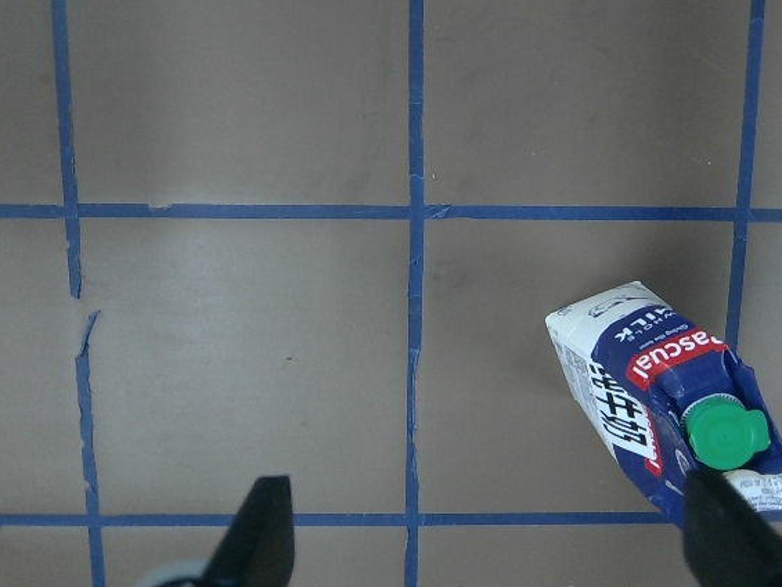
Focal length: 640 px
**Question:** Identify whether the green cap is left or right of the gripper in the image. Tell me briefly.
**Answer:** Hmm, right.

**Question:** How far ahead along the tool axis is the green cap from the TCP? Tell me briefly.
**Answer:** About 129 mm.

